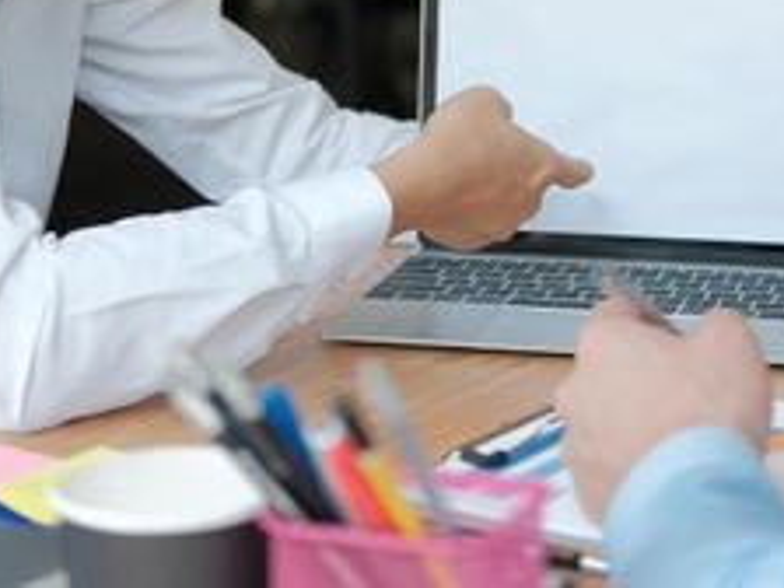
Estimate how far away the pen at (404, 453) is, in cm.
94.6
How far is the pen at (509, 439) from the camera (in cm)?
139.1
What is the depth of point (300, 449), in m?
0.929
